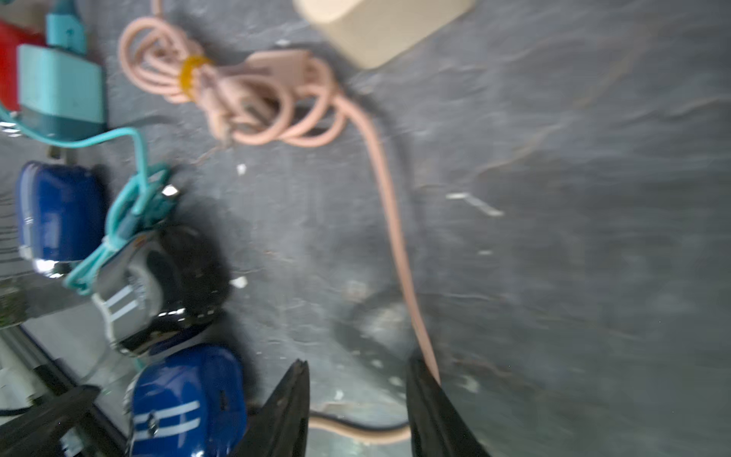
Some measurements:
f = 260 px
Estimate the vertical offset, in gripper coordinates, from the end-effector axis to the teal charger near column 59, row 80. 9.3 cm up
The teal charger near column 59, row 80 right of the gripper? no
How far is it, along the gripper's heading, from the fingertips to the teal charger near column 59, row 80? approx. 10.0 cm
